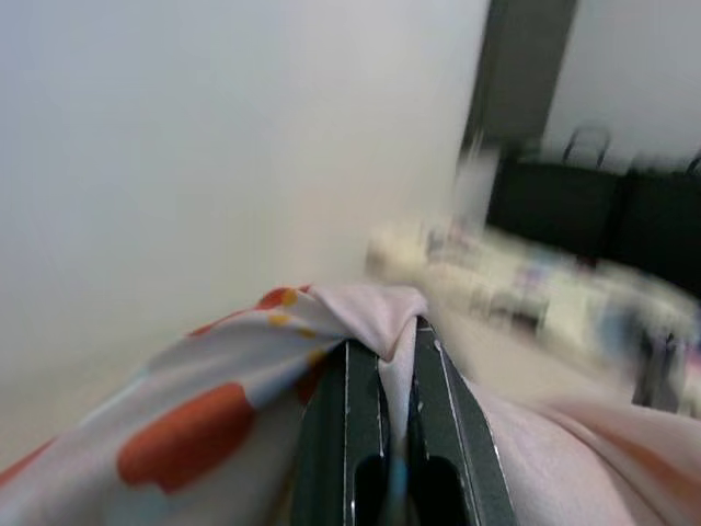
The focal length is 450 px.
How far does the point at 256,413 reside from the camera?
0.092m

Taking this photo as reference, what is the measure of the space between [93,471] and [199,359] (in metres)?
0.033

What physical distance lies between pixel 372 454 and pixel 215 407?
4.1 cm

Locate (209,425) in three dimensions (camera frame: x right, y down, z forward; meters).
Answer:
(-0.030, 0.034, 0.091)

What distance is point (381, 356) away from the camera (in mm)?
85

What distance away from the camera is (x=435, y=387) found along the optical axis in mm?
78

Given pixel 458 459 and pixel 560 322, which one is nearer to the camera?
pixel 458 459

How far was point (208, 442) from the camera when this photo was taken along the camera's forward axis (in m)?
0.091

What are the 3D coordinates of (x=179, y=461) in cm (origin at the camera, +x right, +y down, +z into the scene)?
(-3.6, 4.1, 9.1)

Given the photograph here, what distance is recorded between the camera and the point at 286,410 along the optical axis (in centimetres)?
9.4

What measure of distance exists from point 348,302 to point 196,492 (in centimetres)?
5.1

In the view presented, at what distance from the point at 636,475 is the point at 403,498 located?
0.078 meters

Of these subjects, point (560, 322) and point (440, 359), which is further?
point (560, 322)

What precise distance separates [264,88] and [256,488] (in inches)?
33.11

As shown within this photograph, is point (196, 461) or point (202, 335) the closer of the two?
point (196, 461)

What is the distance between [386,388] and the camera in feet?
0.257

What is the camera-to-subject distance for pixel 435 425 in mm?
71

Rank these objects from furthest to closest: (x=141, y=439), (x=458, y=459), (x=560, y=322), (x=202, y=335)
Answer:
(x=560, y=322)
(x=202, y=335)
(x=141, y=439)
(x=458, y=459)

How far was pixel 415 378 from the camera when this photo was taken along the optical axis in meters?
0.080

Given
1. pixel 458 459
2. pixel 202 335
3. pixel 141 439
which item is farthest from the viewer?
pixel 202 335

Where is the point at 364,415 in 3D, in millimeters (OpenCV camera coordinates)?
(2, 25, 72)

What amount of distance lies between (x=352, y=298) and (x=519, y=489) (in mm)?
52

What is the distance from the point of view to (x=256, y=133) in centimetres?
84.2
